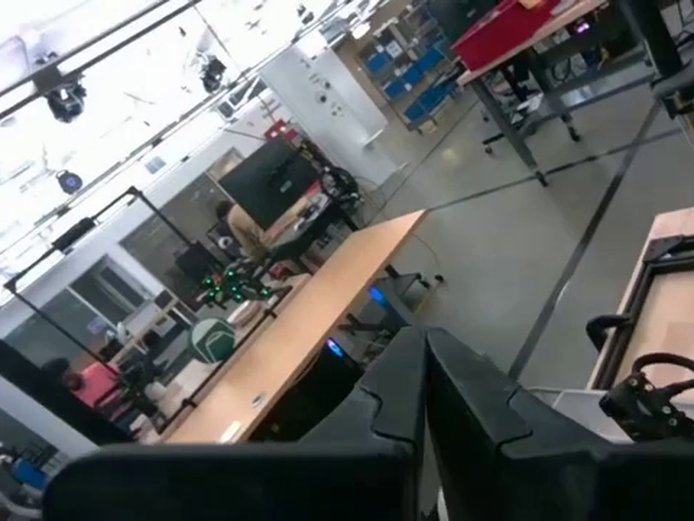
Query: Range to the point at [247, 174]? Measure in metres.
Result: 2.93 metres
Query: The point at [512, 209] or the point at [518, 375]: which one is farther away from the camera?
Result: the point at [512, 209]
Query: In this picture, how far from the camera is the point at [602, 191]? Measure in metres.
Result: 2.69 metres
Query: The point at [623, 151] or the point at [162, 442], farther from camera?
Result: the point at [623, 151]
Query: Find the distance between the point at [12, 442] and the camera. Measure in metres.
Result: 4.27 metres
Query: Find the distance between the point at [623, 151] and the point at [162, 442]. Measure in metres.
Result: 3.11 metres
